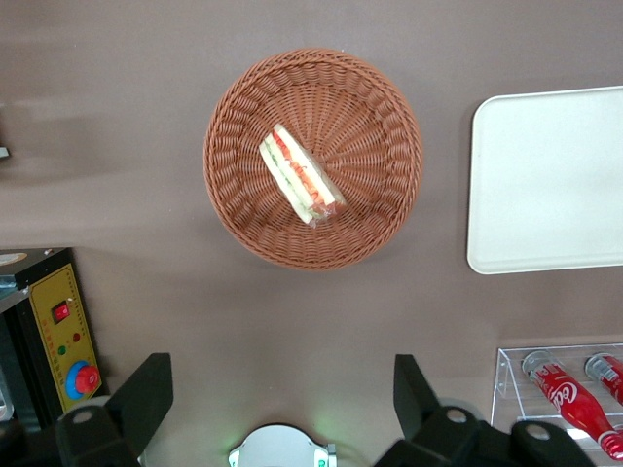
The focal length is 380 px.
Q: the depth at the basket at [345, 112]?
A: approx. 51.9 cm
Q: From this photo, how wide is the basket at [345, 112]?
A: approx. 28.7 cm
